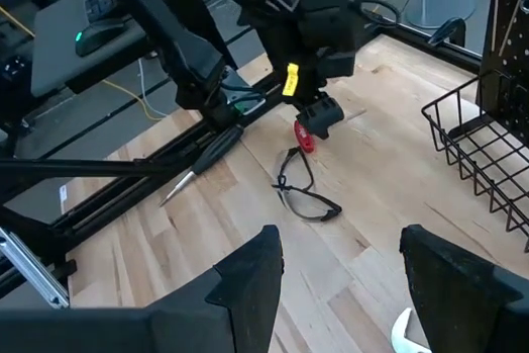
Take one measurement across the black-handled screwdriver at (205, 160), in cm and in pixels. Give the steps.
True size ~ 19.8 cm
Edges: (160, 207), (240, 126)
Size in the image = sqrt((240 - 160)**2 + (207 - 126)**2) = 114 px
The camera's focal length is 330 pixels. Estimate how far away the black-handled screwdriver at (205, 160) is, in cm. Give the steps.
Depth = focal length * true size / size in the image = 330 * 19.8 / 114 = 57.3 cm
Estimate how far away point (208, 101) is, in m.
0.543
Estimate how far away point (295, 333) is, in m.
0.373
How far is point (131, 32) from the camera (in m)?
0.740
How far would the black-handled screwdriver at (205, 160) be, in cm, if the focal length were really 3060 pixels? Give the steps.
Depth = focal length * true size / size in the image = 3060 * 19.8 / 114 = 531.5 cm
